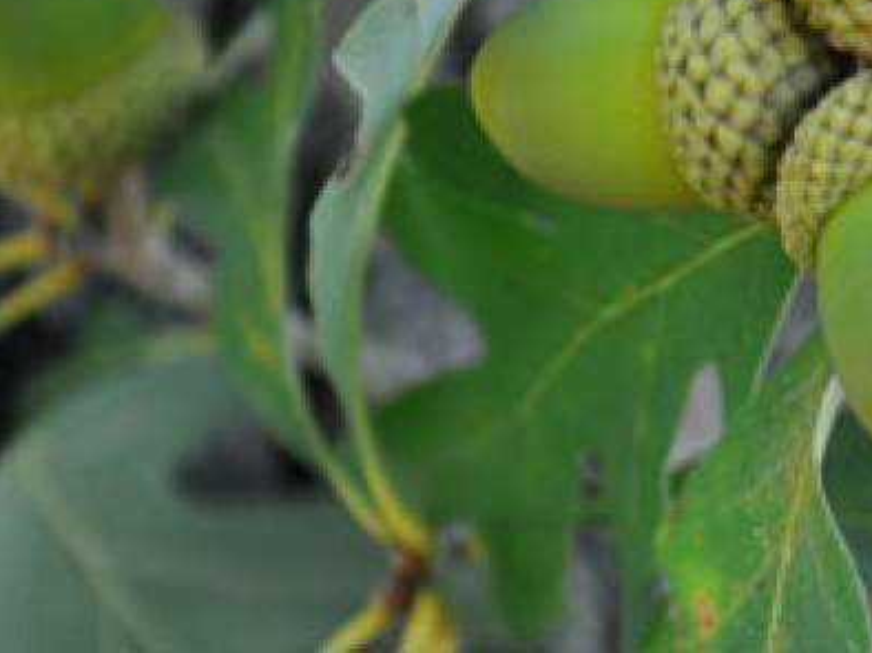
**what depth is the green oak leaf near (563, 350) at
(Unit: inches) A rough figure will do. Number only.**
9

